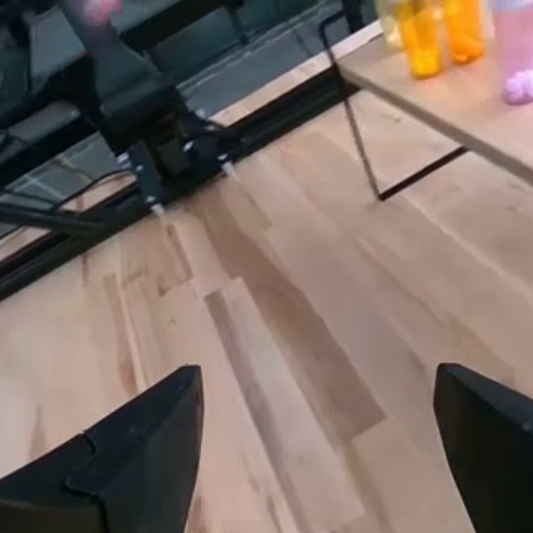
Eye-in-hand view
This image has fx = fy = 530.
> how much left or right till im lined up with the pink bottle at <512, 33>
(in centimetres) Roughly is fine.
right 11
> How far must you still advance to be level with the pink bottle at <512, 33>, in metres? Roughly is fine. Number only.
0.21
